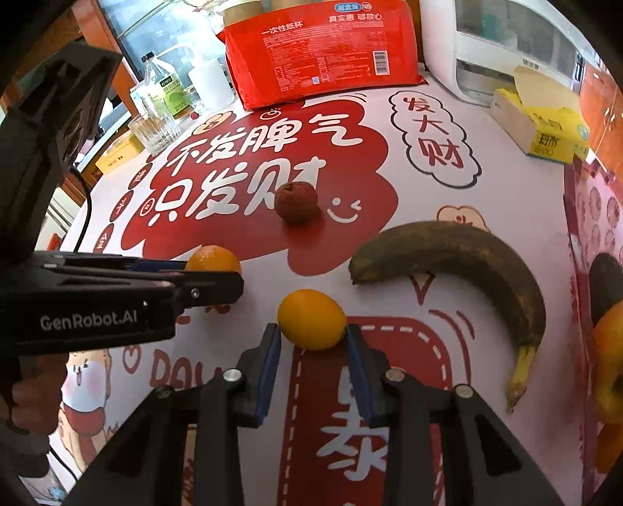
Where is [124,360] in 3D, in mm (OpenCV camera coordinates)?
(-170, 84, 154)

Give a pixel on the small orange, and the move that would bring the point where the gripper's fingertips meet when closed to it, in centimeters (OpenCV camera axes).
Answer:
[312, 319], offset (-0.1, -1.2, -2.0)

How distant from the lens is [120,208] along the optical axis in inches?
10.97

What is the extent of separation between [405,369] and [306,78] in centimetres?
35.7

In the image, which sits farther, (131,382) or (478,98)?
(478,98)

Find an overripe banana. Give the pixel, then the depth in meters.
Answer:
(460, 257), 0.114 meters

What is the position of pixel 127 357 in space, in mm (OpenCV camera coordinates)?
(-166, 80, 155)

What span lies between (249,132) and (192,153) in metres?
0.094

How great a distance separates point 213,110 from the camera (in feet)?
1.177

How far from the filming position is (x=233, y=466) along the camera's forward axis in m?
0.043

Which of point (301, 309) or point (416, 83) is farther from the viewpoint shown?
point (416, 83)

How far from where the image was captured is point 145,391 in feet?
0.452

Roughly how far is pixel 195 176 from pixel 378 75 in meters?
0.293

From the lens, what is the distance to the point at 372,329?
0.132 metres

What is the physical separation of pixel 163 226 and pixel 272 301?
0.542 feet

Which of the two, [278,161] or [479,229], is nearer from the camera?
[479,229]

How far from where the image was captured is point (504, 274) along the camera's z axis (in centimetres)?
10.0

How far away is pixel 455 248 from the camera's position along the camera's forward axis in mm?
114

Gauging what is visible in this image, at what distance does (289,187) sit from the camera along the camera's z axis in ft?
0.529
